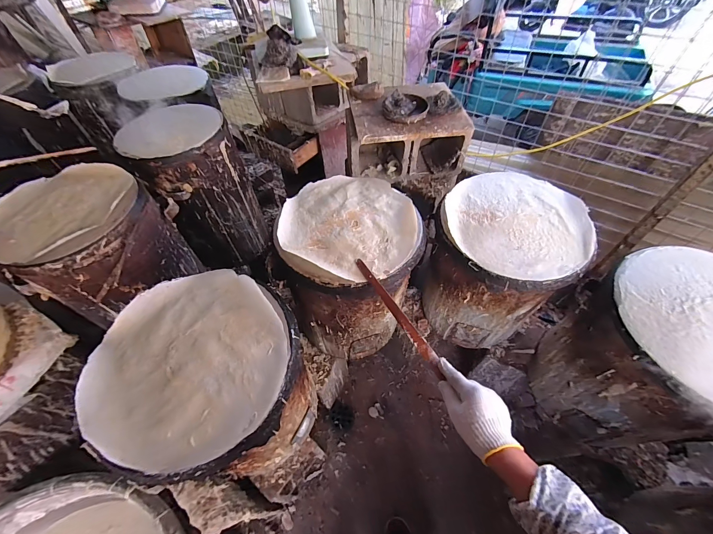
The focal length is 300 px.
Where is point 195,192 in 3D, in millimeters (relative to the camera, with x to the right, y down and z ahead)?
(-588, -271, 1110)

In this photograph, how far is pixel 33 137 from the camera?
1.47 metres

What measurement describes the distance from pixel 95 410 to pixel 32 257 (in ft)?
1.73

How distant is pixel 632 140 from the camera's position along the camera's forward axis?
3.704ft

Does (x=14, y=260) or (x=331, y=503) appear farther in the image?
(x=331, y=503)

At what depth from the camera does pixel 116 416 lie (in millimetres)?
507

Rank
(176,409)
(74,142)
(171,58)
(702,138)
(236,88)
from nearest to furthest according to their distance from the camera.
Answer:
(176,409)
(702,138)
(74,142)
(171,58)
(236,88)

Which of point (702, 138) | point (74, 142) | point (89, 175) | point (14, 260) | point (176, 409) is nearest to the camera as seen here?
point (176, 409)

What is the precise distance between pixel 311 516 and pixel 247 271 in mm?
1038

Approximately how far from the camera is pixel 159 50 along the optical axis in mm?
2007

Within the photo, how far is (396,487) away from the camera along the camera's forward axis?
45.90 inches

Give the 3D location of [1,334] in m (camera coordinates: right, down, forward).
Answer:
(-0.972, 0.184, 0.831)

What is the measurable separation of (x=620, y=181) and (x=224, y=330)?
4.756 ft

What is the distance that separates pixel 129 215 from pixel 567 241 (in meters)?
1.15

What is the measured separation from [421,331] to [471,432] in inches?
27.57

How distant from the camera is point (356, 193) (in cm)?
84.1

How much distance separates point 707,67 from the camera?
33.11 inches

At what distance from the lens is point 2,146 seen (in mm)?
1126

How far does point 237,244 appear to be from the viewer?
137.0cm

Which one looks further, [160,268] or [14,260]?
[160,268]

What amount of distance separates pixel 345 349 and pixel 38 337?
0.87 metres

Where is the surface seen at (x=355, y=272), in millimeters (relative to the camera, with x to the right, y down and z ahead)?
(-3, 13, 681)

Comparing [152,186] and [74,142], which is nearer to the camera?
[152,186]
